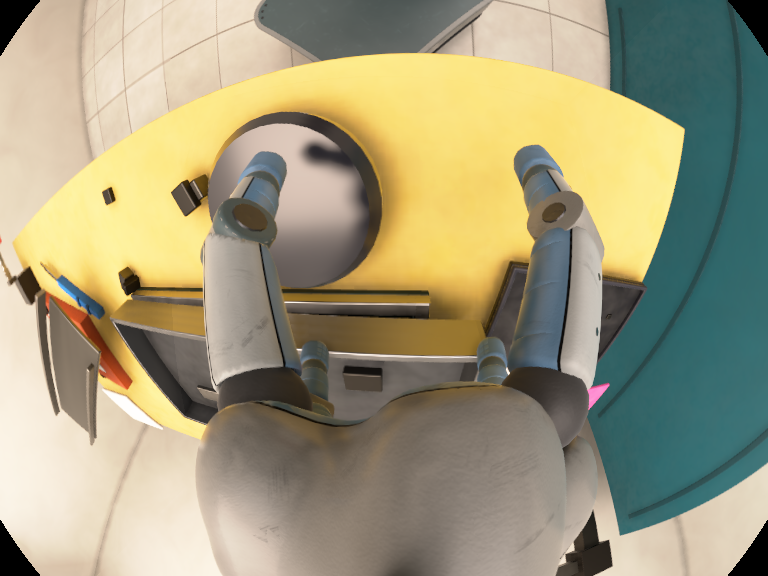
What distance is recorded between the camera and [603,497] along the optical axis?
735 mm

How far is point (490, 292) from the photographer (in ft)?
0.829

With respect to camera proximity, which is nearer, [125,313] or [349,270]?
[349,270]

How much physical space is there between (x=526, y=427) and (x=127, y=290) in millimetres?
429

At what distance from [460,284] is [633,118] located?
0.791ft

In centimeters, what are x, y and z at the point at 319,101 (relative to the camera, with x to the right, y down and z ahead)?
(-4.7, -13.6, 16.0)

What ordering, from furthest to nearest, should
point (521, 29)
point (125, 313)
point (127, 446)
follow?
1. point (127, 446)
2. point (521, 29)
3. point (125, 313)

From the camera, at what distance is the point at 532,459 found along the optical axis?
24mm

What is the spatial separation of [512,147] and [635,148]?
137 millimetres

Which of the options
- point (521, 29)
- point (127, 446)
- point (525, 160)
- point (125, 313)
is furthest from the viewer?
point (127, 446)

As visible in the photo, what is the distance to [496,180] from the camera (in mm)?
189

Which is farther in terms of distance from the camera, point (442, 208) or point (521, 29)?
point (521, 29)

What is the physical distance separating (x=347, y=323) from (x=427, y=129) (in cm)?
17.0

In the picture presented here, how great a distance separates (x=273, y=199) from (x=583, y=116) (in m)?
0.234

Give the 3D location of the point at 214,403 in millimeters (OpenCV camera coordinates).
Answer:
(-292, 199, 373)

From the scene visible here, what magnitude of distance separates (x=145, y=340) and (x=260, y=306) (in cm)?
41.4

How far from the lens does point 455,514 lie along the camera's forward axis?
0.021 m

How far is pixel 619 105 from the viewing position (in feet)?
0.423

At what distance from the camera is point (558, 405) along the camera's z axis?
0.040m

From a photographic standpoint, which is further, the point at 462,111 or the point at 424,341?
the point at 424,341

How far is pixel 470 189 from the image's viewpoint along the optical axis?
195 millimetres

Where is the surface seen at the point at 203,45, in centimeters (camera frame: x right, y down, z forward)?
(-68.7, -92.3, 55.8)

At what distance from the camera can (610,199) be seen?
181 mm
